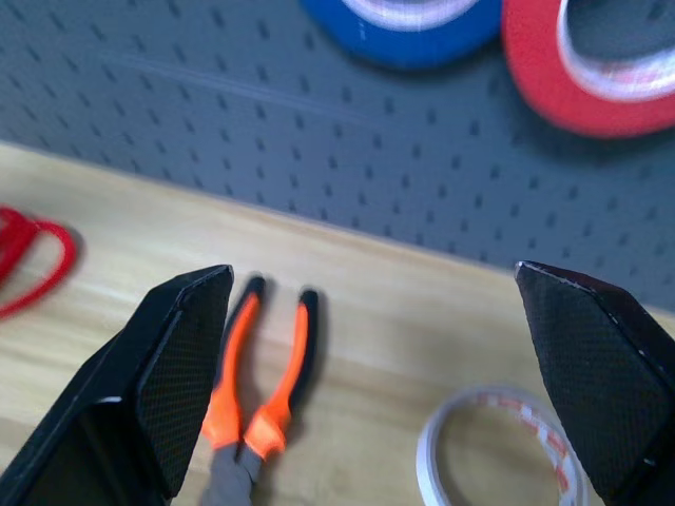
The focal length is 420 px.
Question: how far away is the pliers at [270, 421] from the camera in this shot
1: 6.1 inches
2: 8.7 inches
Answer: 2

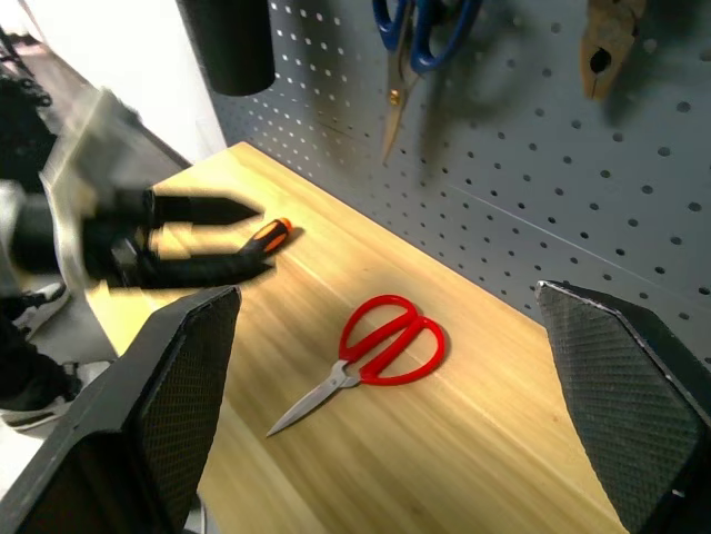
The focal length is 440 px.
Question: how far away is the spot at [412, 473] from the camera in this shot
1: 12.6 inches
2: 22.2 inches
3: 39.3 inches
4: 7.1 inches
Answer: 1

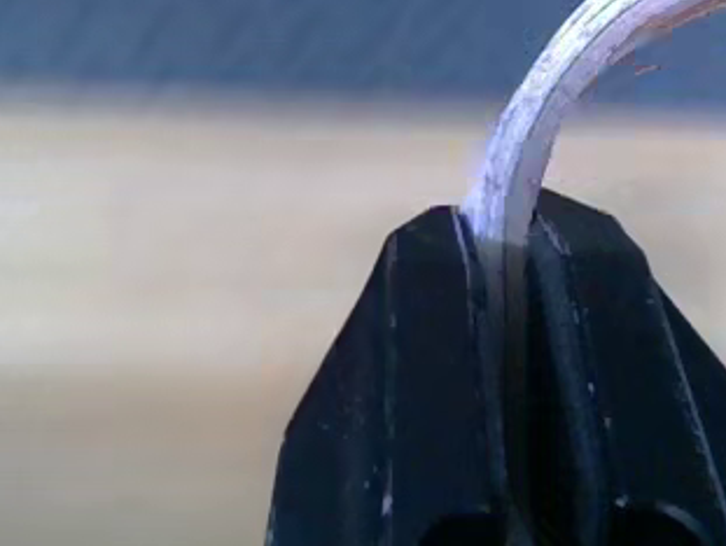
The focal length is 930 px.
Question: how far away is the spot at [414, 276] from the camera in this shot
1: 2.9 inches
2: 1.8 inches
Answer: 1

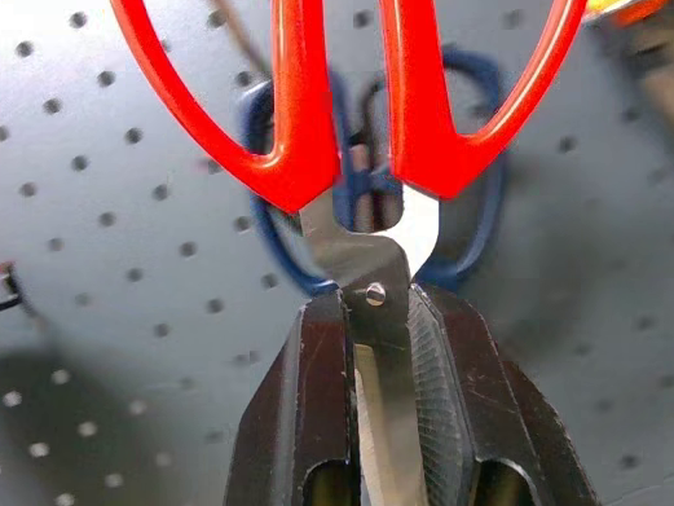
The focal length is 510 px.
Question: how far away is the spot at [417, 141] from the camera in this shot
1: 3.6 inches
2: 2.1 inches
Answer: 1

